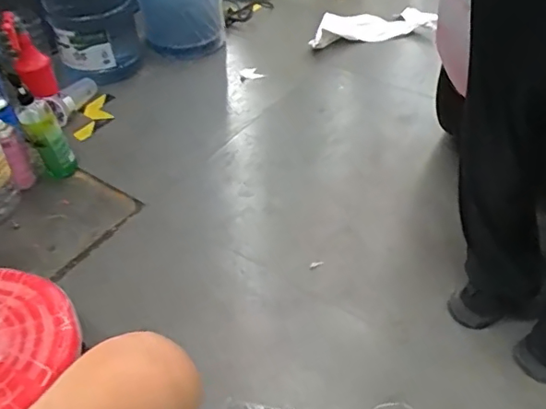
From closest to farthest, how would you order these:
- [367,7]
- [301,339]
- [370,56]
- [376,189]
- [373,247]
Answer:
[301,339] → [373,247] → [376,189] → [370,56] → [367,7]

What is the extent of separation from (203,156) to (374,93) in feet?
1.75

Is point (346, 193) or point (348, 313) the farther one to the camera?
point (346, 193)

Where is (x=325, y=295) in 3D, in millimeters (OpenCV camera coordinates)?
(106, 185, 1096)

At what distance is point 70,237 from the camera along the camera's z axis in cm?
124.6

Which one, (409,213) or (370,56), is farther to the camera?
(370,56)

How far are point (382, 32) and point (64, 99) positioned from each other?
101.6 centimetres

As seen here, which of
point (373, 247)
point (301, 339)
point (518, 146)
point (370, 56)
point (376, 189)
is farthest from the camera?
point (370, 56)

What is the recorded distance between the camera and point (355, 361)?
3.224ft

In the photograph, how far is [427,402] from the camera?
0.91m

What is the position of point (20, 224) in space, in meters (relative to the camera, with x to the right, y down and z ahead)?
(-0.594, 0.047, 1.267)

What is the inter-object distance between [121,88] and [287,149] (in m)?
0.58

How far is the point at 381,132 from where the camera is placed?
57.82 inches

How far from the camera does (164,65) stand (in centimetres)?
168.3

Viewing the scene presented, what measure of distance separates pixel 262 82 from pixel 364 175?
1.557 feet

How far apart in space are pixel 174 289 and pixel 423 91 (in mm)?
924

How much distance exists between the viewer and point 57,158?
1.33 m

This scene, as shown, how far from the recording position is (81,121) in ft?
5.01

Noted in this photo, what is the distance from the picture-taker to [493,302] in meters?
0.99

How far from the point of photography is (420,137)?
56.73 inches

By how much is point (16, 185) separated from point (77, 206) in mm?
161

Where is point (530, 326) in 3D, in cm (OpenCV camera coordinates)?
(46.9, 22.2, 97.9)
